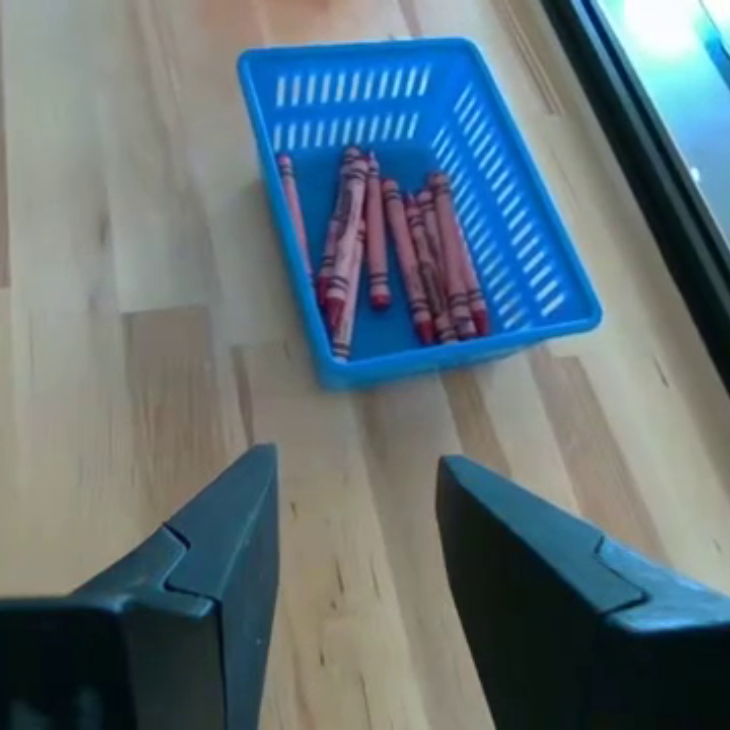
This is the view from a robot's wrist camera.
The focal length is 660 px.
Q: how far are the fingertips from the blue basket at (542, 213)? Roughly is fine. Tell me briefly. That's about 20cm.
